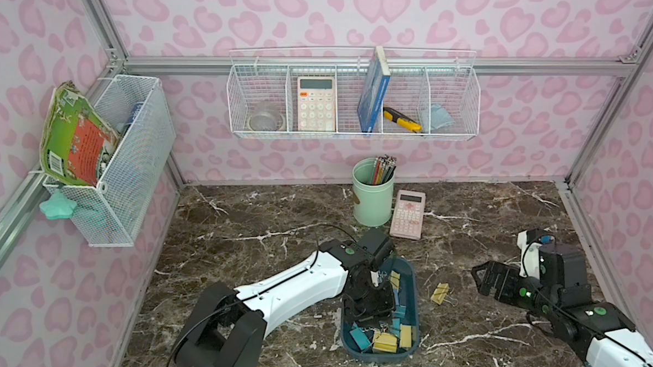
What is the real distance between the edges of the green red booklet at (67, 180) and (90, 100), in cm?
16.4
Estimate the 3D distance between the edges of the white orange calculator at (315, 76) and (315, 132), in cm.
12.8
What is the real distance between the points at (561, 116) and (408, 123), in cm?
45.1
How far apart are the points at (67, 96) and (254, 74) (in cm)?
37.7
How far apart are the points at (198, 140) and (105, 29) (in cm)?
34.6
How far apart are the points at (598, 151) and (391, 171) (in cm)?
59.6
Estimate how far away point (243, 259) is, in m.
1.064
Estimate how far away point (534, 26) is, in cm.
92.5
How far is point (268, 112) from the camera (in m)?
0.981
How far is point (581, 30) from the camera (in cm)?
93.2
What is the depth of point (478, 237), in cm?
110.3
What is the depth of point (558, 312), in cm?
61.8
